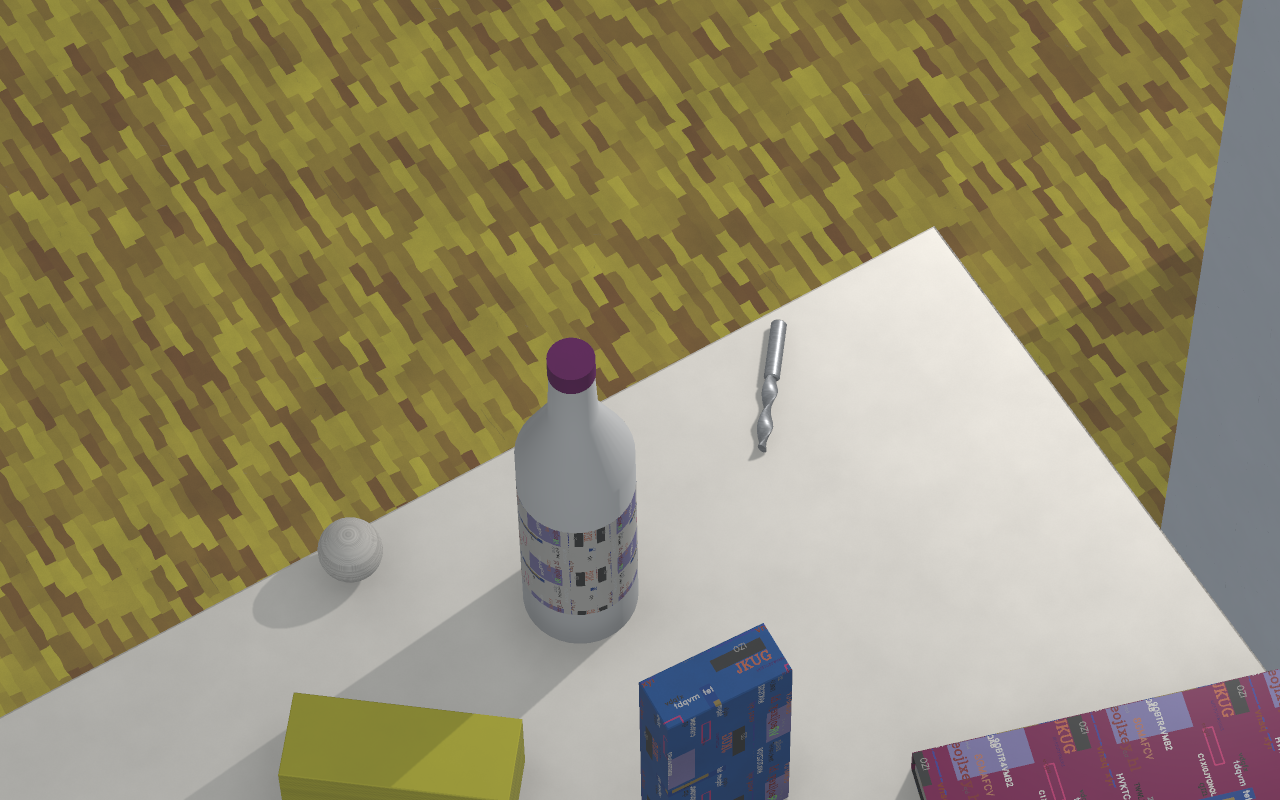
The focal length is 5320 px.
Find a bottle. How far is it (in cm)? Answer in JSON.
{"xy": [577, 505], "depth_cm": 330.8}
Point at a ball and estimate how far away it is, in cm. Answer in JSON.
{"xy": [350, 549], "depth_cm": 345.9}
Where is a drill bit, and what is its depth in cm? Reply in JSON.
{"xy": [771, 380], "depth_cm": 355.7}
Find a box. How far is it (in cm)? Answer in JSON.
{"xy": [719, 724], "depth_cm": 326.8}
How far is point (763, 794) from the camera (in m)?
3.39
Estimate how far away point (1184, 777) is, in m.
3.39
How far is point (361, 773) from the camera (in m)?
3.36
